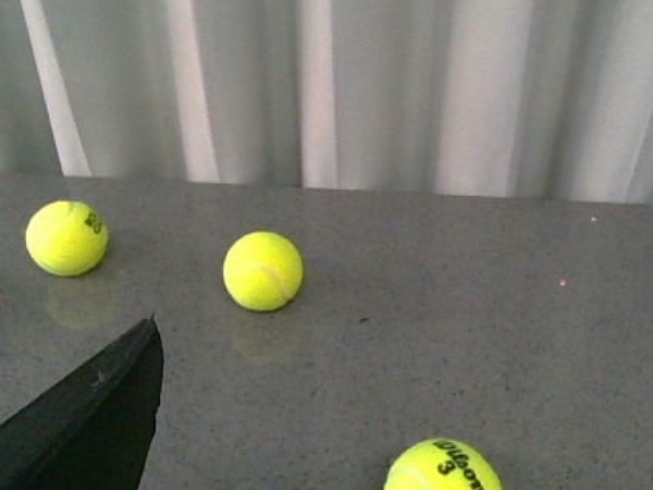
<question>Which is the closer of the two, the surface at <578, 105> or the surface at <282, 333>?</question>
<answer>the surface at <282, 333></answer>
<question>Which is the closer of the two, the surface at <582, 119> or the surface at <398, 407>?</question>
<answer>the surface at <398, 407></answer>
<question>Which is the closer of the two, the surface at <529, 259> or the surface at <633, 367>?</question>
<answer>the surface at <633, 367></answer>
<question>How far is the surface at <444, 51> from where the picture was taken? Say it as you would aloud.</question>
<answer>twenty-five inches</answer>
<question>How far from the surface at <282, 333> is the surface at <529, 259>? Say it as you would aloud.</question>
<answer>ten inches</answer>
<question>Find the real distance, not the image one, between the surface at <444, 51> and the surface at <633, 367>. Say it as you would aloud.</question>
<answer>fifteen inches</answer>
